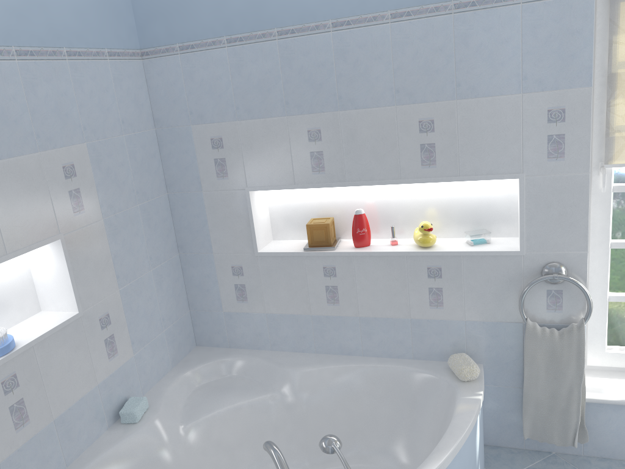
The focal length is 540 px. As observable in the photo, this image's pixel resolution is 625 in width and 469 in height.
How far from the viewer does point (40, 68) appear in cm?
206

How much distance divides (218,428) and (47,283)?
1019 mm

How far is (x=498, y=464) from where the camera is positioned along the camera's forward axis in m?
2.53

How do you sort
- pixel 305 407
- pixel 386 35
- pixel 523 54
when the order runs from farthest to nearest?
pixel 305 407, pixel 386 35, pixel 523 54

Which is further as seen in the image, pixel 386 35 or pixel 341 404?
pixel 341 404

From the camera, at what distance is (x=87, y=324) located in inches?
89.4

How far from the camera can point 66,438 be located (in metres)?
2.15

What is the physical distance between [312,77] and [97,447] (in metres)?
1.83

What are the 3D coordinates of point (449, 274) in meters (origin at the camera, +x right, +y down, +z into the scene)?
(0.62, 0.18, 2.47)

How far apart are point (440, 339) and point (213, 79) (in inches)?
64.5

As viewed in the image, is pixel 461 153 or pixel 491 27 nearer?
pixel 491 27

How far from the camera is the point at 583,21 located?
2014mm

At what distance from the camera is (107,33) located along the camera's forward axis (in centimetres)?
241

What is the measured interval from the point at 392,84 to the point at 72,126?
4.38 ft

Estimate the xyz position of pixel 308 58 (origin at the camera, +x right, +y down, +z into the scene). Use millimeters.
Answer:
(-17, -775, 2381)

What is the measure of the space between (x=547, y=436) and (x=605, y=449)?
0.89 ft

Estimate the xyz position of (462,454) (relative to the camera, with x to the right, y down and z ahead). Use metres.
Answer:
(0.59, 0.86, 2.11)

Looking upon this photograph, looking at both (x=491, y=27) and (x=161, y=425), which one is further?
(x=161, y=425)

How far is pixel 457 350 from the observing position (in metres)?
2.56

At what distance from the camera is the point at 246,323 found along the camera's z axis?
9.54ft

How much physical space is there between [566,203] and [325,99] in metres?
1.11

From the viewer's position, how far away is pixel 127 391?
8.22ft

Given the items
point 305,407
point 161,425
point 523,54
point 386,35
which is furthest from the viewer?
point 305,407
